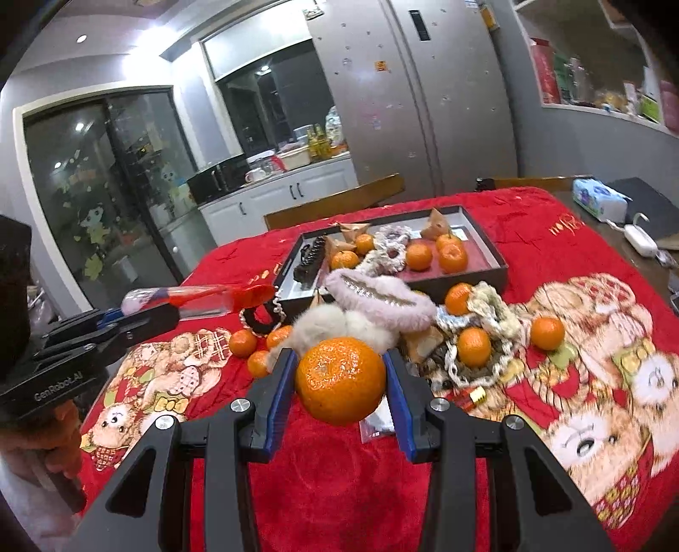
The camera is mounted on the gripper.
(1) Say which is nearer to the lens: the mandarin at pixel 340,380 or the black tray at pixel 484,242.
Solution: Pretty sure it's the mandarin.
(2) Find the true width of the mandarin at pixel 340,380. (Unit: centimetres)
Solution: About 3.8 centimetres across.
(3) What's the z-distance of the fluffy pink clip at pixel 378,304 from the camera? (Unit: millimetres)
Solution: I'd say 238 millimetres.
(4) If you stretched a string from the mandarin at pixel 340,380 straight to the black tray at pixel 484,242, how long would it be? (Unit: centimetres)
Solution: Straight line: 32.9 centimetres.
